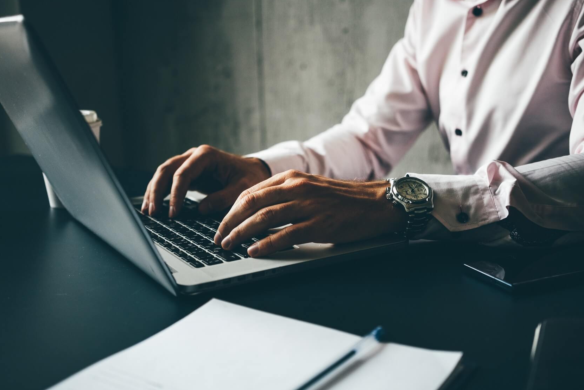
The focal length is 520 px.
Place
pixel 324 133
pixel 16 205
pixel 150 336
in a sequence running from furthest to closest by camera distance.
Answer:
pixel 324 133 → pixel 16 205 → pixel 150 336

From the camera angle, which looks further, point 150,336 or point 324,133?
point 324,133

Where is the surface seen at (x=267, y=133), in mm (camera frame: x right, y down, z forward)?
(-146, -365, 3118)

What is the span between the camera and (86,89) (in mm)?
3286

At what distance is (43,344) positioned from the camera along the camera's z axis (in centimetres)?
48

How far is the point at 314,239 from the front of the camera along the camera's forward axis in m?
0.68

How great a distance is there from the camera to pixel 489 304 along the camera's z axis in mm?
544

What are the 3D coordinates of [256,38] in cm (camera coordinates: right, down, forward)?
(-20, -89, 303)

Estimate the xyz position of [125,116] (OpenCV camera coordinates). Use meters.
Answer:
(-1.11, -0.52, 3.54)

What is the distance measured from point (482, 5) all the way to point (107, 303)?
104 centimetres

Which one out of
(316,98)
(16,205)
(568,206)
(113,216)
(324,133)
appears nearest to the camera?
(113,216)

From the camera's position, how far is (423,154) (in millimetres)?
2414

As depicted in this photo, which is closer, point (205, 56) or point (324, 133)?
point (324, 133)

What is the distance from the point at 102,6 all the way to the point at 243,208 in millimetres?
3095

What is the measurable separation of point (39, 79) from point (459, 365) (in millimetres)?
469

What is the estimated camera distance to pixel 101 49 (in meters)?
3.34

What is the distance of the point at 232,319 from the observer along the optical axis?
19.8 inches

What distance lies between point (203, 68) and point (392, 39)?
4.39 ft

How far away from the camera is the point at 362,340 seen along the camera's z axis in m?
0.44

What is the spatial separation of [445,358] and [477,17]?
1.00 m

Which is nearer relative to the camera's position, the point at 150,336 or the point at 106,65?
the point at 150,336

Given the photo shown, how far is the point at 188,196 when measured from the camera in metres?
1.05

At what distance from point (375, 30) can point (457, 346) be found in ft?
7.33
